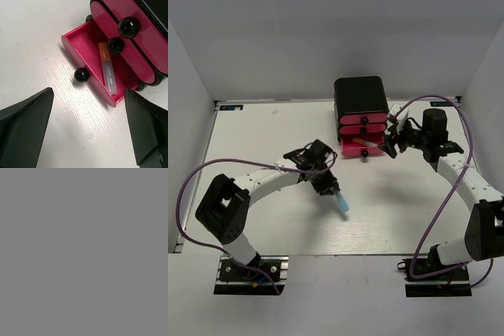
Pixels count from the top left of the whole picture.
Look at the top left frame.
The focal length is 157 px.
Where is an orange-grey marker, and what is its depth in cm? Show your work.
Pixel: (108, 72)
Edges: (102, 42), (112, 95)
Apparent span = sqrt((112 - 102)**2 + (95 - 42)**2) = 54 px
True span ~ 11.8 cm
Distance from the camera = focal length * true span / apparent span = 157 * 11.8 / 54 = 34.3 cm
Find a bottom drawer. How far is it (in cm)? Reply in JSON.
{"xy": [83, 48], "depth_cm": 35.0}
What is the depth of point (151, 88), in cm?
37.0
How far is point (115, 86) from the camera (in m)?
0.328
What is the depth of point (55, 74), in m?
0.334
